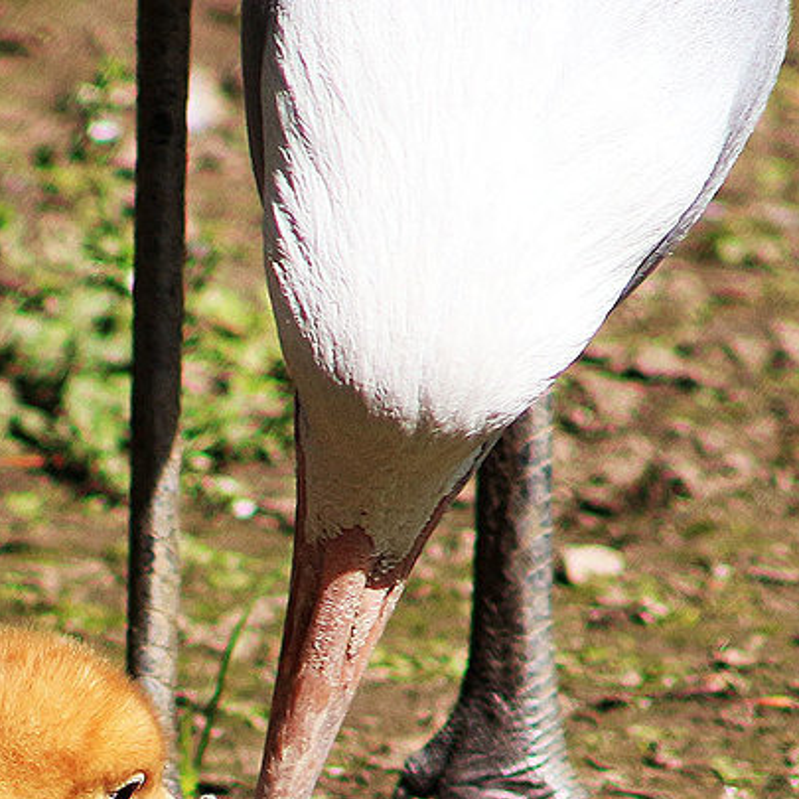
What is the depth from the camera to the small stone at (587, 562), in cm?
1202.3
